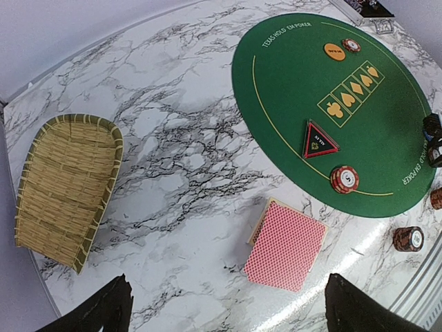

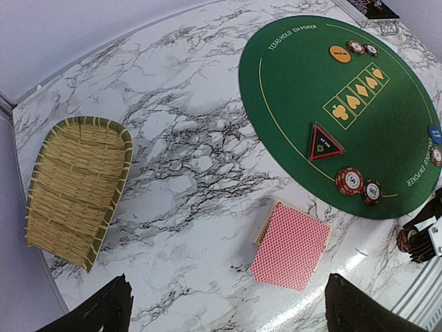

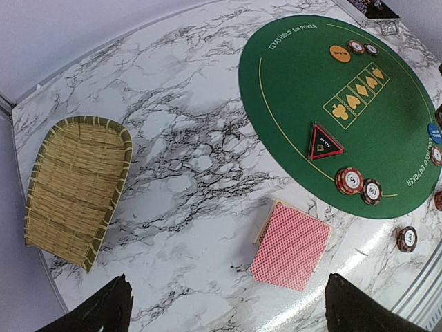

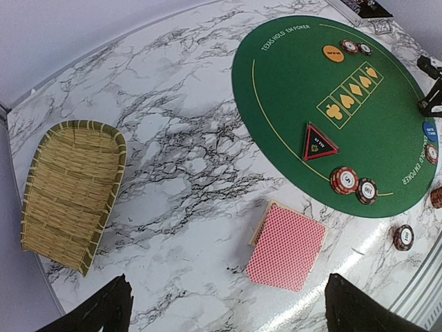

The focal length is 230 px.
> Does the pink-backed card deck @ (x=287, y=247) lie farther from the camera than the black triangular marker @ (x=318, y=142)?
no
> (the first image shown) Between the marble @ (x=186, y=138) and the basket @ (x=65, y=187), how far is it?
roughly 19.4cm
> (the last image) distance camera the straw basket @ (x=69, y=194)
roughly 29.3cm
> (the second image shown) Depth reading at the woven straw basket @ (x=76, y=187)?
roughly 29.9cm
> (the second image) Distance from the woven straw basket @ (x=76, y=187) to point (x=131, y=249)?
roughly 12.7cm
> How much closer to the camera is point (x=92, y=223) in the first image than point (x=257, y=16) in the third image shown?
19.4cm
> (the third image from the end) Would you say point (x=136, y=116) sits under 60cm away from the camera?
yes
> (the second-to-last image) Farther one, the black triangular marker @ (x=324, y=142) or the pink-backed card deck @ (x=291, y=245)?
the black triangular marker
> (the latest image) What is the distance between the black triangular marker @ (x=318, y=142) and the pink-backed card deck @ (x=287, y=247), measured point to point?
roughly 17.2cm
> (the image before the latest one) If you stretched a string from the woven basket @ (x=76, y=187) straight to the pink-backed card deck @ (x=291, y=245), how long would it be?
roughly 31.0cm
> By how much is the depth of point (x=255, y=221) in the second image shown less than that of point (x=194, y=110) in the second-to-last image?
4.9cm
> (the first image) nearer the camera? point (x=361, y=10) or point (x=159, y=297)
point (x=159, y=297)
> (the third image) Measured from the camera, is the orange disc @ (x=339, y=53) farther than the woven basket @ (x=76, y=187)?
yes
